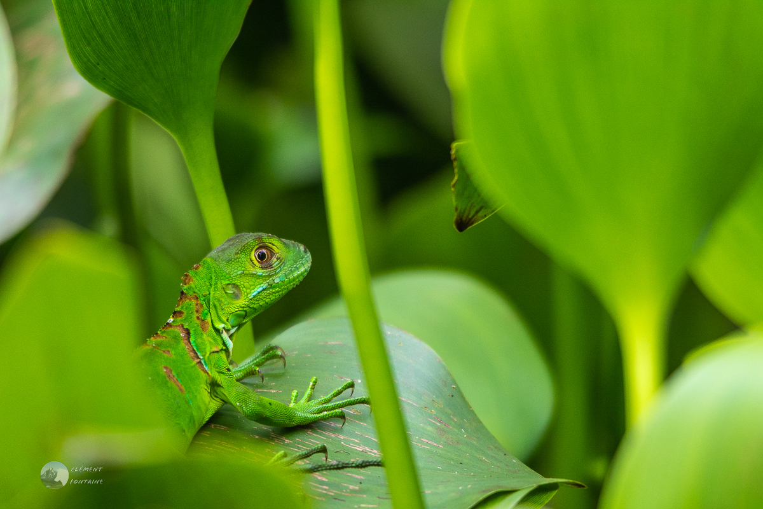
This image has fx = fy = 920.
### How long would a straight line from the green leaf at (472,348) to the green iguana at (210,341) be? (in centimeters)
6.6 cm

